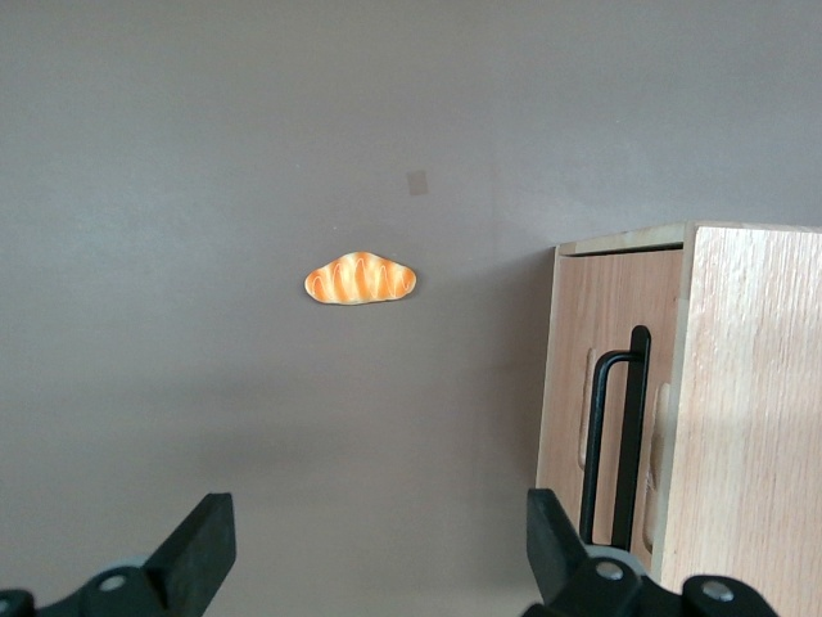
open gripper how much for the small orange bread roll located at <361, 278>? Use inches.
2.5in

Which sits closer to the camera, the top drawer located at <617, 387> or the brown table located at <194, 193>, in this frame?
the top drawer

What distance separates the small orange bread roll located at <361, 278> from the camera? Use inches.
23.7in

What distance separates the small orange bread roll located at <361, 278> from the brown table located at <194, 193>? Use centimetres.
24.2cm

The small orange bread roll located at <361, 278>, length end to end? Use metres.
0.137m

